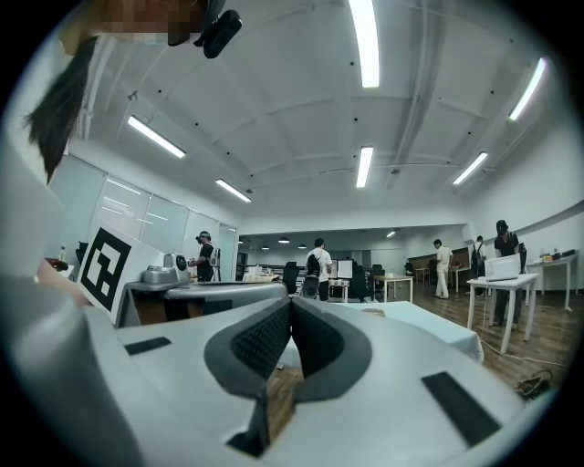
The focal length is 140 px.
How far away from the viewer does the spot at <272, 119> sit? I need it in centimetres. 221.1
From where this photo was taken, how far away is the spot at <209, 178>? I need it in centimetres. 371.2
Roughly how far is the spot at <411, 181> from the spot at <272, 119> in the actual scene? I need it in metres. 4.102
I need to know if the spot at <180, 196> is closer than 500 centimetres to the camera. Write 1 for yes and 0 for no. 1
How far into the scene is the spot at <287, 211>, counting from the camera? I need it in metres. 4.605
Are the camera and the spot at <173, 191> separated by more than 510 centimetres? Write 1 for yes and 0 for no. 0
